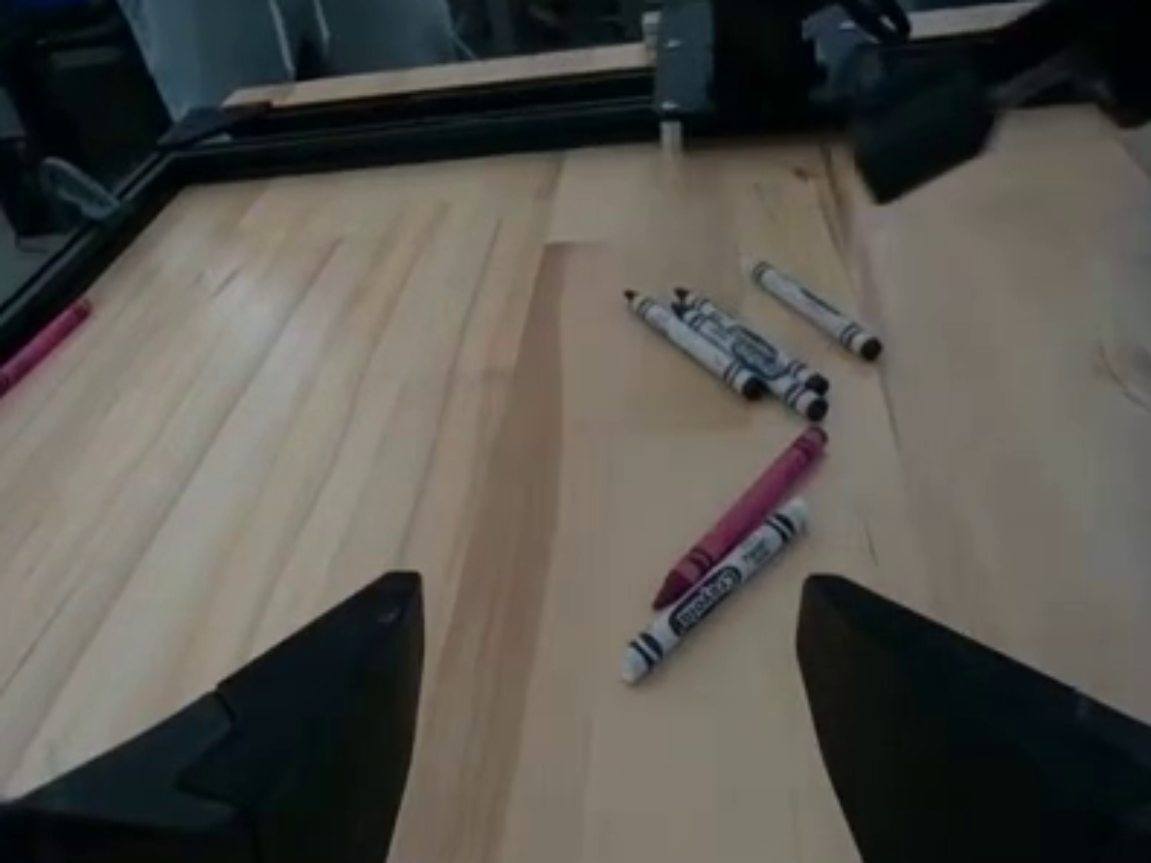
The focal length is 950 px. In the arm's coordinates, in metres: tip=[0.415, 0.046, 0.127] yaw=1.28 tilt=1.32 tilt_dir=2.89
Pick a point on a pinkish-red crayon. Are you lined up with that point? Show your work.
Pinkish-red crayon: at (777, 480)
Spot straight below the gripper: below the picture
Offset right in the picture ≈ 0.050 m
Offset up in the picture ≈ 0.164 m
Picture right, in the arm's axes = (cos(yaw), sin(yaw)) = (cos(1.28), sin(1.28)) = (0.287, 0.958)
Picture up, in the arm's axes = (-sin(yaw), cos(yaw)) = (-0.958, 0.287)
Move = offset right × picture right + offset up × picture up = 0.050 × (0.287, 0.958) + 0.164 × (-0.958, 0.287) = (-0.143, 0.095) m
Goal = tip + move = (0.415, 0.046) + (-0.143, 0.095) = (0.272, 0.141) m
Distance to move = √((-0.143)² + 0.095²) = 0.172 m
Lined up (within 0.02 m)? 0.172 ≥ 0.02, so no
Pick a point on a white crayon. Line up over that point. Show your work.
White crayon: at (649, 649)
Spot straight below the gripper: below the picture
Offset right in the picture ≈ 0.003 m
Offset up in the picture ≈ 0.102 m
Picture right, in the arm's axes = (cos(yaw), sin(yaw)) = (cos(1.28), sin(1.28)) = (0.287, 0.958)
Picture up, in the arm's axes = (-sin(yaw), cos(yaw)) = (-0.958, 0.287)
Move = offset right × picture right + offset up × picture up = 0.003 × (0.287, 0.958) + 0.102 × (-0.958, 0.287) = (-0.097, 0.032) m
Goal = tip + move = (0.415, 0.046) + (-0.097, 0.032) = (0.318, 0.078) m
Distance to move = √((-0.097)² + 0.032²) = 0.102 m
Lined up to begin with (within 0.02 m)? 0.102 ≥ 0.02, so no
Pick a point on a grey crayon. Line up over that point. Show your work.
Grey crayon: at (649, 306)
Spot straight below the gripper: below the picture
Offset right in the picture ≈ 0.021 m
Offset up in the picture ≈ 0.279 m
Picture right, in the arm's axes = (cos(yaw), sin(yaw)) = (cos(1.28), sin(1.28)) = (0.287, 0.958)
Picture up, in the arm's axes = (-sin(yaw), cos(yaw)) = (-0.958, 0.287)
Move = offset right × picture right + offset up × picture up = 0.021 × (0.287, 0.958) + 0.279 × (-0.958, 0.287) = (-0.261, 0.100) m
Goal = tip + move = (0.415, 0.046) + (-0.261, 0.100) = (0.154, 0.146) m
Distance to move = √((-0.261)² + 0.100²) = 0.280 m
Lined up to begin with (within 0.02 m)? 0.280 ≥ 0.02, so no
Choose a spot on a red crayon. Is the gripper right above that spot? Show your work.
Red crayon: at (42, 347)
Spot straight below the gripper: below the picture
Offset right in the picture ≈ -0.266 m
Offset up in the picture ≈ 0.319 m
Picture right, in the arm's axes = (cos(yaw), sin(yaw)) = (cos(1.28), sin(1.28)) = (0.287, 0.958)
Picture up, in the arm's axes = (-sin(yaw), cos(yaw)) = (-0.958, 0.287)
Move = offset right × picture right + offset up × picture up = -0.266 × (0.287, 0.958) + 0.319 × (-0.958, 0.287) = (-0.382, -0.163) m
Goal = tip + move = (0.415, 0.046) + (-0.382, -0.163) = (0.033, -0.117) m
Distance to move = √((-0.382)² + (-0.163)²) = 0.415 m
Lined up (within 0.02 m)? 0.415 ≥ 0.02, so no
